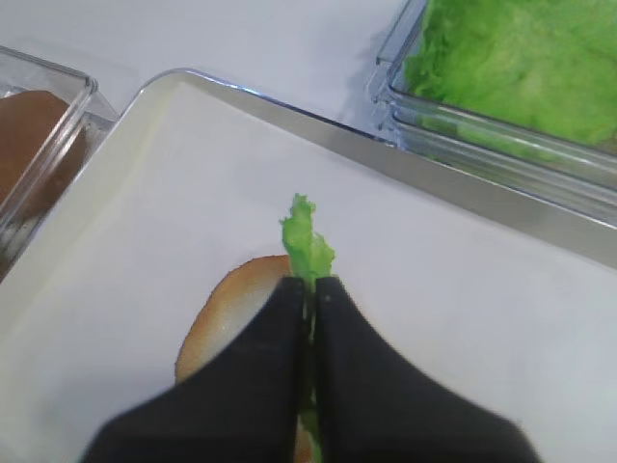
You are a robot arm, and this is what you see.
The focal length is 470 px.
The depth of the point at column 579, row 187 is 21.2 centimetres.
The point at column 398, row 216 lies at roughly 26.0 centimetres from the camera.
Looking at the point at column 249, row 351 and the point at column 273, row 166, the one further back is the point at column 273, row 166.
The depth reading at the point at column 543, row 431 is 20.9 centimetres.
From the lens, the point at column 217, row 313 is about 24.6 centimetres away.
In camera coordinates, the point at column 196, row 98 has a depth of 31.5 centimetres.
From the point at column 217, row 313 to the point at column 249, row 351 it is 17.2 centimetres.
